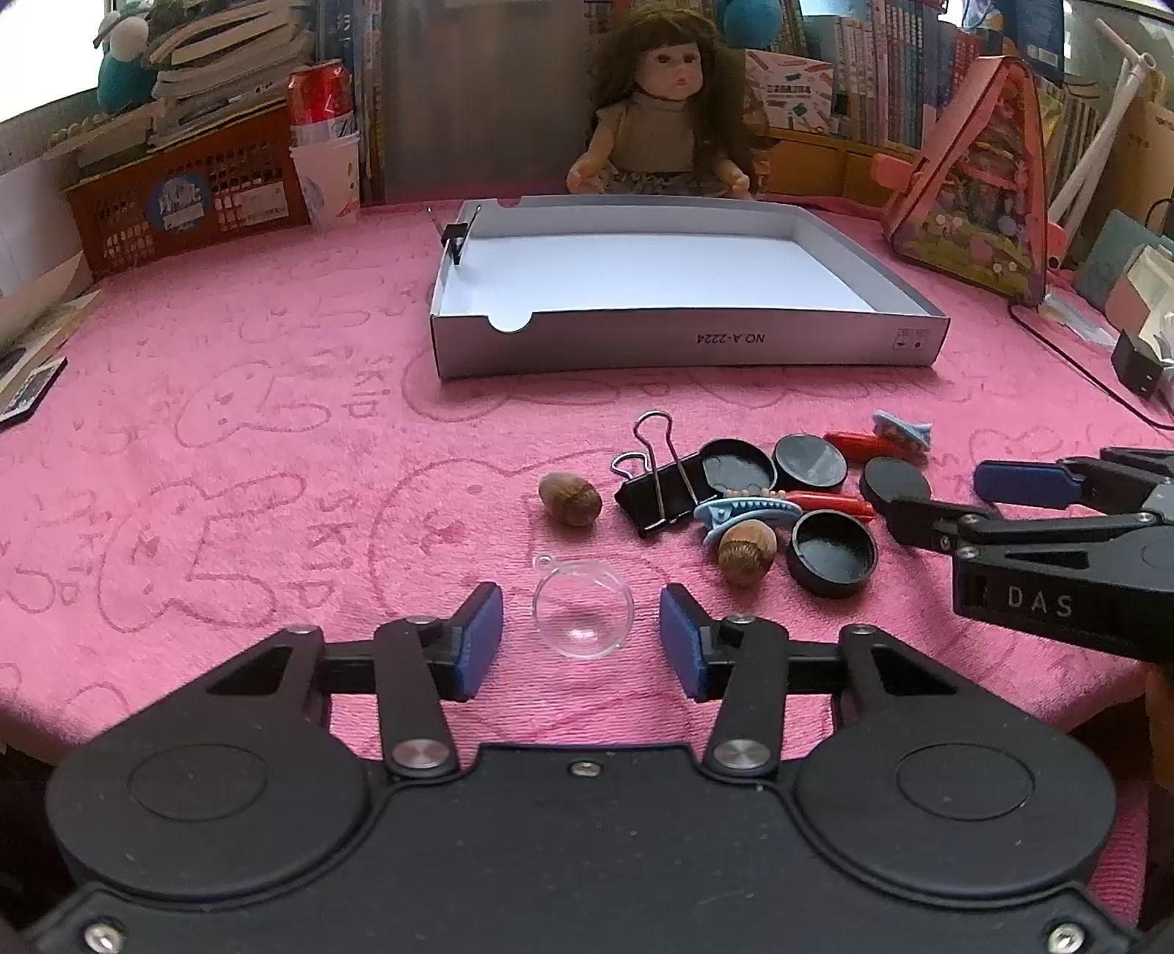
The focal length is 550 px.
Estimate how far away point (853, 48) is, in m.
0.459
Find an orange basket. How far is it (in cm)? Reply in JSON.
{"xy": [226, 183], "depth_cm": 47.2}
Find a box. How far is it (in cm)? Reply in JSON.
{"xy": [792, 87], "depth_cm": 49.5}
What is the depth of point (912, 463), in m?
0.227
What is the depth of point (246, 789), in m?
0.045
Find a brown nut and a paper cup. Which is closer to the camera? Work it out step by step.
Brown nut: at (572, 501), depth ≈ 18.9 cm
Paper cup: at (328, 166), depth ≈ 44.1 cm
Compare the depths: 18.9 < 44.1
Closer: brown nut
